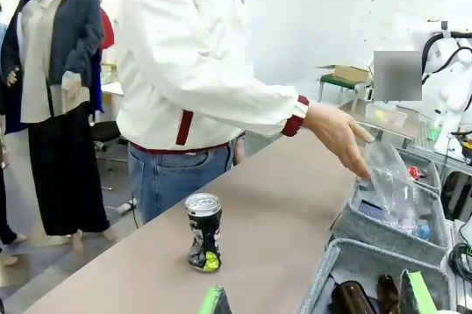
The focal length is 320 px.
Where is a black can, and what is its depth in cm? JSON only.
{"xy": [204, 231], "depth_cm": 48.9}
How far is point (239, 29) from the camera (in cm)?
70.5
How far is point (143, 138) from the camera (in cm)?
70.6
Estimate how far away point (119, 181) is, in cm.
235.0
